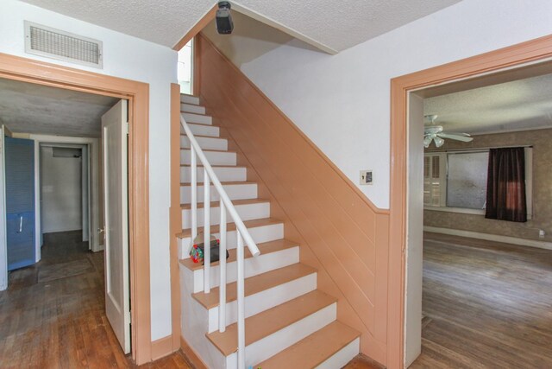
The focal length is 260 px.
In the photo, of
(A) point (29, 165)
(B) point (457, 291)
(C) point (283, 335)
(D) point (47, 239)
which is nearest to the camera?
(C) point (283, 335)

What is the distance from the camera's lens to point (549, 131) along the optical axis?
5.04 metres

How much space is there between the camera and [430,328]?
7.88 feet

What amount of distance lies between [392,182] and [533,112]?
4.02 m

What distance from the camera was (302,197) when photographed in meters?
2.43

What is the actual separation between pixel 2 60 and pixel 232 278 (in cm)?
191

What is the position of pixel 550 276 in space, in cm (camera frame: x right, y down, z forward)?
(392, 132, 368)

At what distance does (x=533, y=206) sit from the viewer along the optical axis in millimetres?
5266

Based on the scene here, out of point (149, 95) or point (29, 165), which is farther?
point (29, 165)

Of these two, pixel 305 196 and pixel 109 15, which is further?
pixel 305 196

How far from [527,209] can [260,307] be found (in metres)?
6.27

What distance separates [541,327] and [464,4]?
2918 millimetres

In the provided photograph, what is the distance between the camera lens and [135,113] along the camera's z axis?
1.85 meters

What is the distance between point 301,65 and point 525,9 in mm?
1549

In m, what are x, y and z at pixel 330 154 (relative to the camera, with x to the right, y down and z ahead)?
(0.46, -0.25, 2.17)

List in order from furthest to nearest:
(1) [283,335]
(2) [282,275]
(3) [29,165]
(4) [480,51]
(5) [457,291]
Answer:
(3) [29,165] → (5) [457,291] → (2) [282,275] → (1) [283,335] → (4) [480,51]

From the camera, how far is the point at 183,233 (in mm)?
2035

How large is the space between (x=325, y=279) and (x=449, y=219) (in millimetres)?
5717

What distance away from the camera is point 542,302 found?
290cm

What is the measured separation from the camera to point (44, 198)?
6133 mm

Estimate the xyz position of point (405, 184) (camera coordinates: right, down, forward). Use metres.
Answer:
(0.88, 0.00, 1.75)

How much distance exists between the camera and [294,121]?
2510 millimetres

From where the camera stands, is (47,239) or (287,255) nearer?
(287,255)
